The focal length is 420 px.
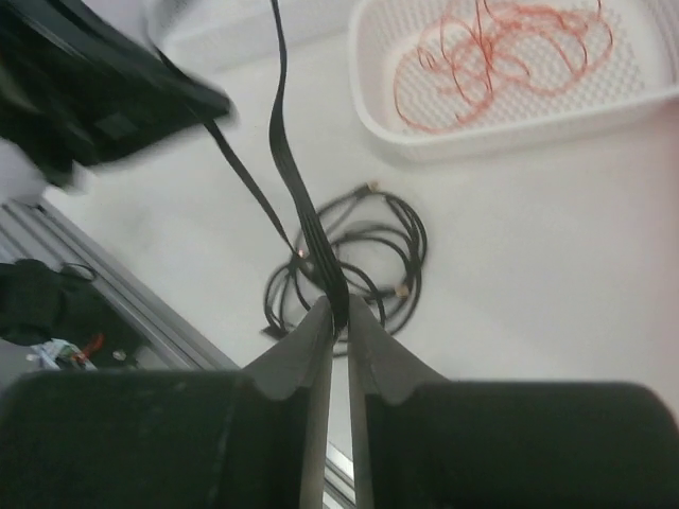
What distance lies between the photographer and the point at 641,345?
387mm

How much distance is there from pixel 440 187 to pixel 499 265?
0.115m

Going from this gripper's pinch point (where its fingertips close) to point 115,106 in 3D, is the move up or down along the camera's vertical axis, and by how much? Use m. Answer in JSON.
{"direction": "up", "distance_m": 0.097}

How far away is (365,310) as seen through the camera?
127 millimetres

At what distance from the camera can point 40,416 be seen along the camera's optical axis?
32 millimetres

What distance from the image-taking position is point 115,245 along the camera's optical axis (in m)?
0.602

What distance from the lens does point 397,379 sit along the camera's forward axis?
7.7 centimetres

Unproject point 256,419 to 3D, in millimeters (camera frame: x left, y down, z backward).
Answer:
(9, 17, -44)

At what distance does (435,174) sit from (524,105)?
131 mm

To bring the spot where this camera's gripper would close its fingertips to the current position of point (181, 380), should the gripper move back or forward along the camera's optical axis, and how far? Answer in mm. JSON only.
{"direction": "back", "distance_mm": 114}

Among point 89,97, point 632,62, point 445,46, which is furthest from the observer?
point 445,46

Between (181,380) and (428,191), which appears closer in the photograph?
(181,380)

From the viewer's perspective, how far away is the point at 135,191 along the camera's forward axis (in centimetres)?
62.2

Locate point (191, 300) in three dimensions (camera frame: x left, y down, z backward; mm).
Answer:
(194, 53, -536)

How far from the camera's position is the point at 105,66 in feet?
0.643

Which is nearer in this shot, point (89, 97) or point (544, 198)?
point (89, 97)

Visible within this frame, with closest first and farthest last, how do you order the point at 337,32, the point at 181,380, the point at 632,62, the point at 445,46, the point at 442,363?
the point at 181,380, the point at 442,363, the point at 632,62, the point at 445,46, the point at 337,32

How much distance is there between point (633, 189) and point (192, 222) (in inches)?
20.99

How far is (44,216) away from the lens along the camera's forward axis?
66.9 cm

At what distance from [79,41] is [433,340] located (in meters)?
0.382

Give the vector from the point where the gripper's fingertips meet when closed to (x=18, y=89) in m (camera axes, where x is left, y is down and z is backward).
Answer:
(0.143, -0.094, -0.034)

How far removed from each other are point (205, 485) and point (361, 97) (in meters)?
0.462

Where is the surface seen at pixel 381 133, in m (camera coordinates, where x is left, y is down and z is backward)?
(-0.043, -0.133, -0.433)

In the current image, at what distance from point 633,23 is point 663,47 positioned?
4.9 centimetres

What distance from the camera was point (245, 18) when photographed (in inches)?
20.77

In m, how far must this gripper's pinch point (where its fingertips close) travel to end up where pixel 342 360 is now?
0.323

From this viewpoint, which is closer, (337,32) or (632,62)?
(632,62)
